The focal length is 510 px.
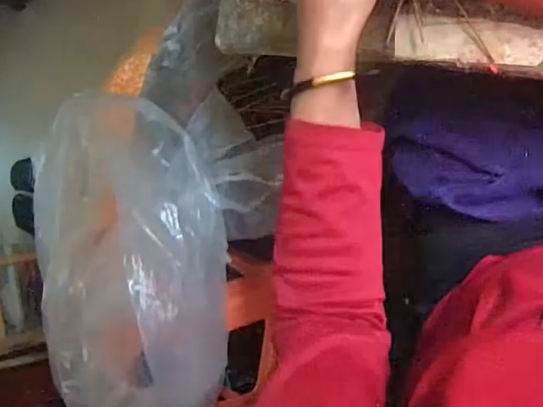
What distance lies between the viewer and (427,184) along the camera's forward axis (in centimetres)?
44.6

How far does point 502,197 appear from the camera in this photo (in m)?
0.403

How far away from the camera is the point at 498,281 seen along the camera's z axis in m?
0.329

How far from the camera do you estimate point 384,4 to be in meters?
0.382

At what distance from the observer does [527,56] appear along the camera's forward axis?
31.9 centimetres

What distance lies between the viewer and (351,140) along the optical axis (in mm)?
322

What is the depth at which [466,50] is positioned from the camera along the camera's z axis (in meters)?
0.346
